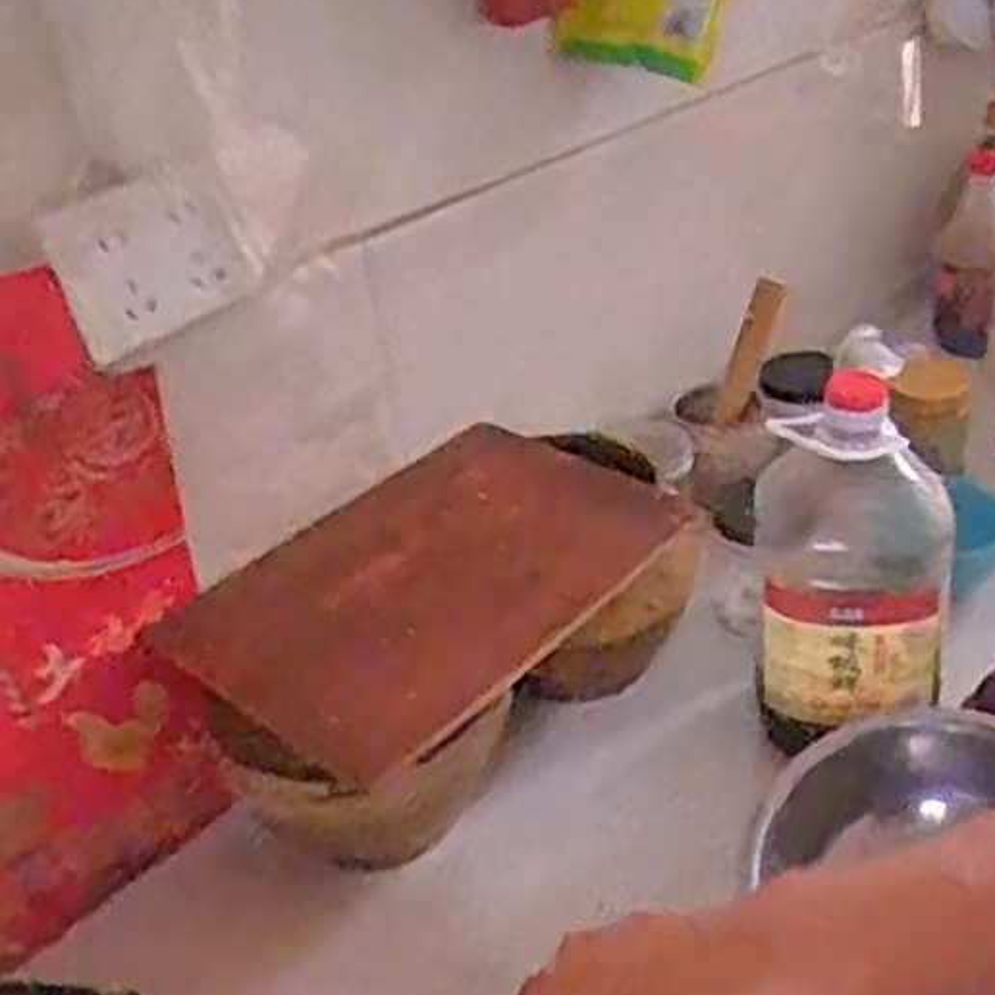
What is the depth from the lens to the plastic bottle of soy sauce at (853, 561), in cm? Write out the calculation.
Opposite edges: (841, 366), (848, 724)
Real size across the line of sight ≈ 23.6 cm
Apparent size = √((848 − 841)² + (724 − 366)²) = 358 px
Focal length ≈ 1250 px
Distance from the camera = focal length × real size ÷ apparent size = 1250 × 23.6 ÷ 358 = 82.4 cm
